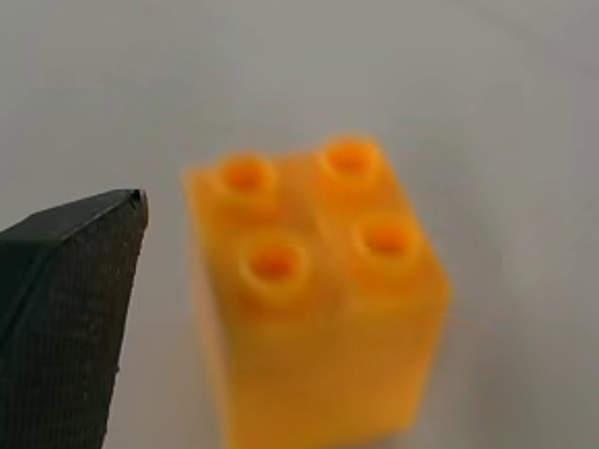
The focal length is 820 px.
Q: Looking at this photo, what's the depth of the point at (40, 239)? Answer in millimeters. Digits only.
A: 79
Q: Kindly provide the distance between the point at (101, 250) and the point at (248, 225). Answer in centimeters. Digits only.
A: 3.6
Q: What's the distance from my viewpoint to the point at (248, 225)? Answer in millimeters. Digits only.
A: 124
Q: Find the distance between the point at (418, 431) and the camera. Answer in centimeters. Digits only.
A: 13.6
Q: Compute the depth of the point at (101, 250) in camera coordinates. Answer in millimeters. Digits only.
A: 90
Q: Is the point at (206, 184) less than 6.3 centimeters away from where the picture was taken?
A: No.
